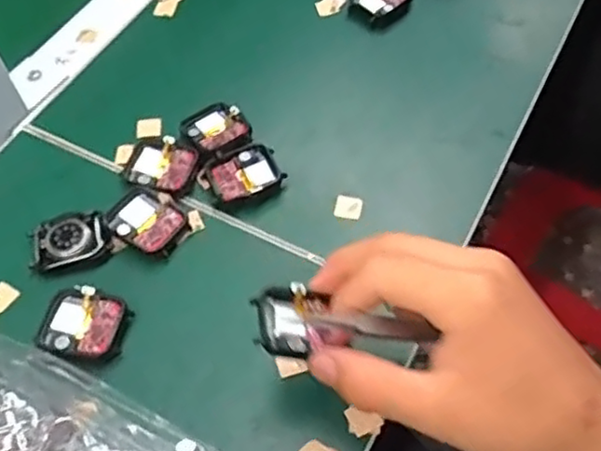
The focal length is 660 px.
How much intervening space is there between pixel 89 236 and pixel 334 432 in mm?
182

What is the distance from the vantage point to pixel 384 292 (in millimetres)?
274

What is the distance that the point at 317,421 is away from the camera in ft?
1.100

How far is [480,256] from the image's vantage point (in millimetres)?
284

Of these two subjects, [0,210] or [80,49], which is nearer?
[0,210]

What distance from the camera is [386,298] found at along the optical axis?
0.900 feet

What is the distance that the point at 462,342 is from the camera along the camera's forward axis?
26.7cm

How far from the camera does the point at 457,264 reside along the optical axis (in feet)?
0.916

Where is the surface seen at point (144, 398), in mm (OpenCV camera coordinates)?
(-83, 92, 351)

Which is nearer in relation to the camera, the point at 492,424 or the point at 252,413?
the point at 492,424

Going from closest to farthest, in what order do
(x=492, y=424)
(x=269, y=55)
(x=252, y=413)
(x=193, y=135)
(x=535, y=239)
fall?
(x=492, y=424), (x=252, y=413), (x=193, y=135), (x=269, y=55), (x=535, y=239)

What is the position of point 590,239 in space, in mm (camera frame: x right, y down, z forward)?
(554, 26, 1246)

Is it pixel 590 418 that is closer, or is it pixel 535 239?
pixel 590 418

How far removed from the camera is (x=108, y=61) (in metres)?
0.485

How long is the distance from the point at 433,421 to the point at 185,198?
210mm

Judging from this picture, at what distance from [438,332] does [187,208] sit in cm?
19.1

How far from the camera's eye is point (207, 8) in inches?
20.13

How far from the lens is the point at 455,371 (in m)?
0.269

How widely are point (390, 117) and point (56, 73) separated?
0.241 m

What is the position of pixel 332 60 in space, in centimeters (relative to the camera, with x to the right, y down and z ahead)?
(2.3, -12.0, 47.5)

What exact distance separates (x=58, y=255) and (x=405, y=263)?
0.214m

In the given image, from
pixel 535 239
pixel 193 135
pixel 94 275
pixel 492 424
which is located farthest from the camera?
pixel 535 239

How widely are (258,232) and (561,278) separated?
3.359 feet
